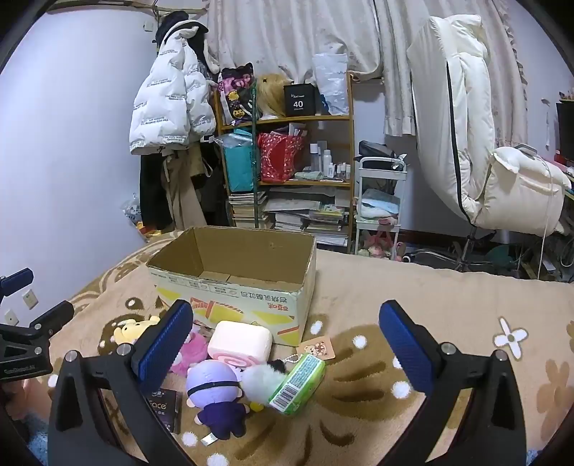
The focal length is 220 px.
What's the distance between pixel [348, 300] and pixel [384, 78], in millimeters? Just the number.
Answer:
1091
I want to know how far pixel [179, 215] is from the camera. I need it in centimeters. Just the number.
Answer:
120.7
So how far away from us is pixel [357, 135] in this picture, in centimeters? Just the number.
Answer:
110.1
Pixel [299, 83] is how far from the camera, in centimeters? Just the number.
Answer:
92.6
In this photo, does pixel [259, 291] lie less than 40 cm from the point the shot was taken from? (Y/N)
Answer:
Y
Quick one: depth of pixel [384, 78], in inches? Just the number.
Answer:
32.4
